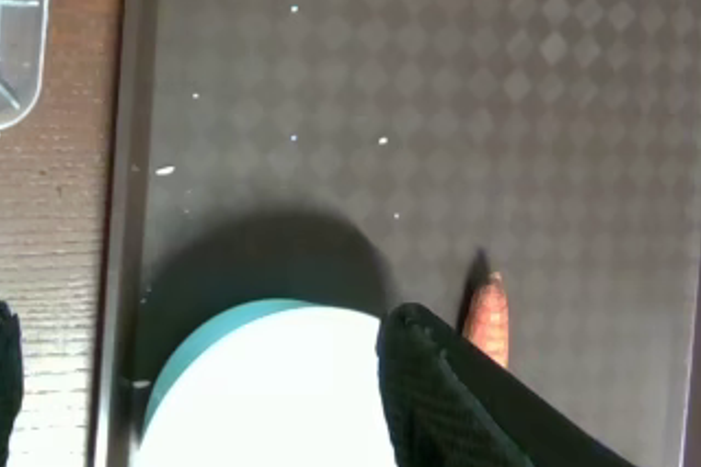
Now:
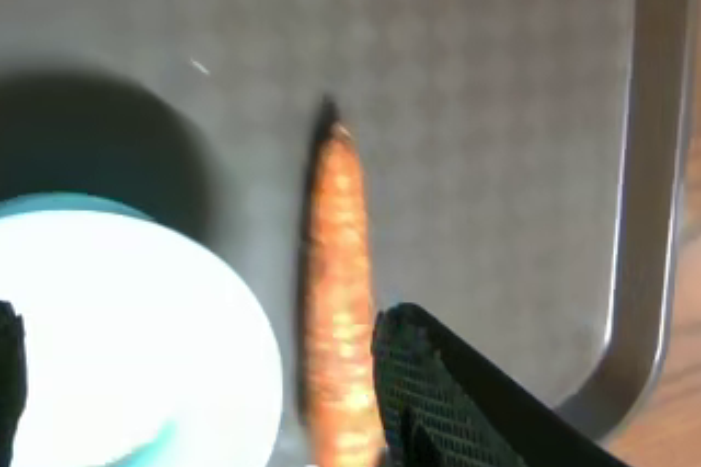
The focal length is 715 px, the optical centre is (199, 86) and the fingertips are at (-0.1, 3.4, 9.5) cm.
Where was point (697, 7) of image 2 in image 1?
out of view
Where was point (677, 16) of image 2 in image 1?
out of view
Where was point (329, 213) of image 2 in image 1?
[484, 341]
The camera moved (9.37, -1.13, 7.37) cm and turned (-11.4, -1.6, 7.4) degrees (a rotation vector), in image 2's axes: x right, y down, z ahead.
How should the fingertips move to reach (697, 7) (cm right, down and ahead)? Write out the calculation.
In image 1: out of view, so can't triangulate
Depth by eye ~ 26.2 cm
Right of the camera ~ 18.5 cm
Down from the camera ~ -2.9 cm
Offset = (right, down, depth) - fingertips = (18.5, -2.9, 26.2) - (-0.1, 3.4, 9.5) = (18.6, -6.3, 16.7) cm
Between the fingers? no
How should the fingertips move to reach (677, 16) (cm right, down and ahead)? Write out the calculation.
In image 1: out of view, so can't triangulate
Depth by eye ~ 25.8 cm
Right of the camera ~ 17.5 cm
Down from the camera ~ -2.6 cm
Offset = (right, down, depth) - fingertips = (17.5, -2.6, 25.8) - (-0.1, 3.4, 9.5) = (17.6, -6.0, 16.3) cm
Between the fingers? no
